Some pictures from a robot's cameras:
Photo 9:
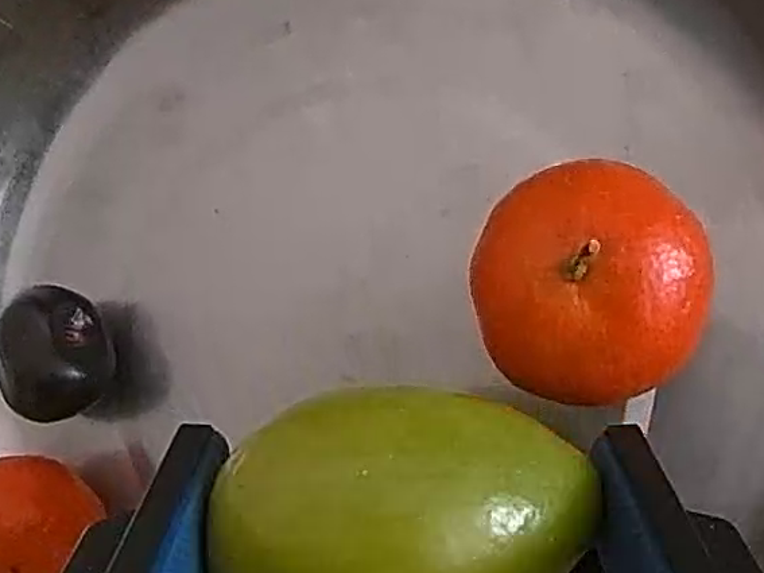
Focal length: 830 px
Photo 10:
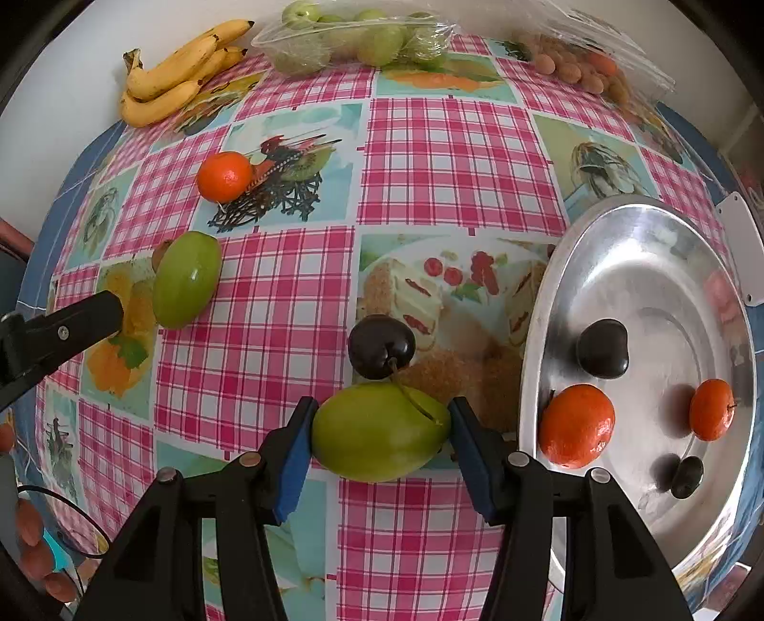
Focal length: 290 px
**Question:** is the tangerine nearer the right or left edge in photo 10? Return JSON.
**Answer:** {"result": "right"}

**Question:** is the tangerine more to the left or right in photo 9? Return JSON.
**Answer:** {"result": "right"}

